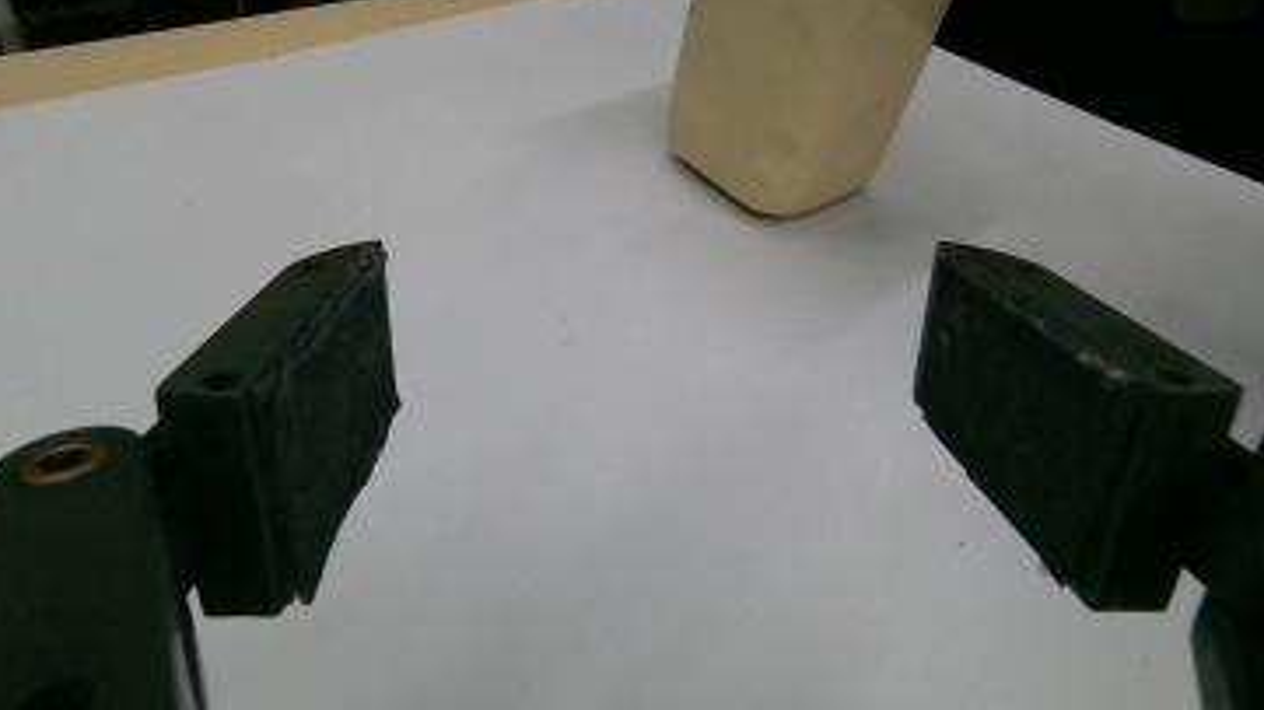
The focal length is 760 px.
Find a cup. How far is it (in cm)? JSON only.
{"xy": [817, 8], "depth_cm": 27.5}
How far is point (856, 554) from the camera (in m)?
0.218
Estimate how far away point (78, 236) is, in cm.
28.1
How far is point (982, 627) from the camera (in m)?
0.205
